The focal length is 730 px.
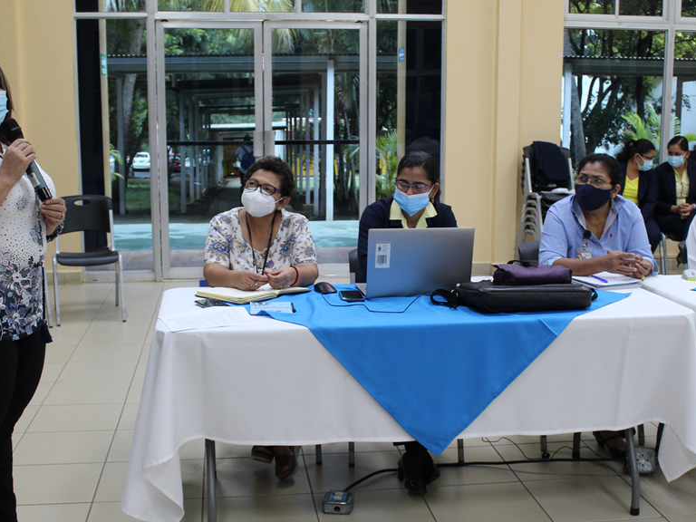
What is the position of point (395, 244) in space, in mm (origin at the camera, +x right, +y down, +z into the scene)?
(163, -57, 2488)

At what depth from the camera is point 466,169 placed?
685cm

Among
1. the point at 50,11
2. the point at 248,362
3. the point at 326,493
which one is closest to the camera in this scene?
the point at 248,362

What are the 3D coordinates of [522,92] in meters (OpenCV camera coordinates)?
(1.63, -1.57, 6.77)

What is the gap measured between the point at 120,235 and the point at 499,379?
5.36 m

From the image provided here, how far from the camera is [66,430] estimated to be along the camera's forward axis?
10.7ft

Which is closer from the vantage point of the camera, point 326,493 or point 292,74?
point 326,493

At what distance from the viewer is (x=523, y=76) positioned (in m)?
6.74

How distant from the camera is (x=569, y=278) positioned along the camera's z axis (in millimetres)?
2589

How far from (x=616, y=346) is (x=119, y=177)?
5.41m

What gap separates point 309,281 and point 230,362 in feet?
2.85

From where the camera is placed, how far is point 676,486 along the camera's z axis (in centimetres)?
265

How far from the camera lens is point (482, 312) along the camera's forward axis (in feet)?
7.86

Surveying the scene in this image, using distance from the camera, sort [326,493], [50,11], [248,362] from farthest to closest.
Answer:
[50,11], [326,493], [248,362]

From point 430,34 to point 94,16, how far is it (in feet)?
9.85

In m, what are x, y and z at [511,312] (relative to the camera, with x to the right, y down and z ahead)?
(0.54, 0.17, 2.39)

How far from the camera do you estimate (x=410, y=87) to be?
6852 mm

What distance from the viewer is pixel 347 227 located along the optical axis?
7.10 m

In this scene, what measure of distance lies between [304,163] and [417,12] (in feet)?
5.74

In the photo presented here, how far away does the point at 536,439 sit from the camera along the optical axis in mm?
3108

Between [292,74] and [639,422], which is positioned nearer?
[639,422]

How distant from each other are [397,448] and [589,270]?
43.8 inches

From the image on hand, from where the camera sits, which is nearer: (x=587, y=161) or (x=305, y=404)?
(x=305, y=404)
